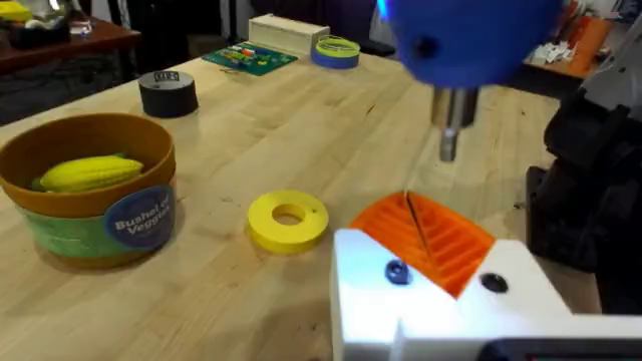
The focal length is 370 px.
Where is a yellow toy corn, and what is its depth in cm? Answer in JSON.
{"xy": [90, 172], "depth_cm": 34.0}
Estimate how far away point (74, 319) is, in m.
0.30
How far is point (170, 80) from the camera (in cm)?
59.3
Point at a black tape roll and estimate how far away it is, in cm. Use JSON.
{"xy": [169, 92], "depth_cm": 56.4}
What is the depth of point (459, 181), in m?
0.52
